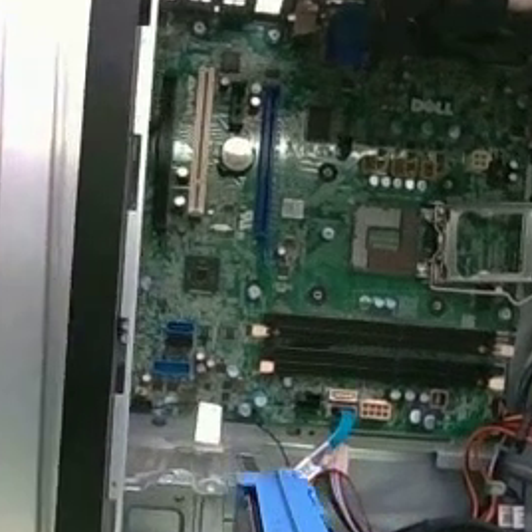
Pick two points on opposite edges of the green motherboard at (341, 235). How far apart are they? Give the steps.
Physical size ~ 22.3 cm
Opposite edges: (327, 425), (356, 58)
Apparent size = sqrt((356 - 327)**2 + (425 - 58)**2) = 368 px
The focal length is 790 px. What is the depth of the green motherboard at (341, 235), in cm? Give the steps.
Distance = focal length * physical size / apparent size = 790 * 22.3 / 368 = 47.9 cm
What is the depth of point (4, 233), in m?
0.48
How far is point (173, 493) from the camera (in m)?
0.50
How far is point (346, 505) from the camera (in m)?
0.47
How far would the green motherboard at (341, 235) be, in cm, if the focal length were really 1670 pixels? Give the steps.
Distance = focal length * physical size / apparent size = 1670 * 22.3 / 368 = 101.2 cm
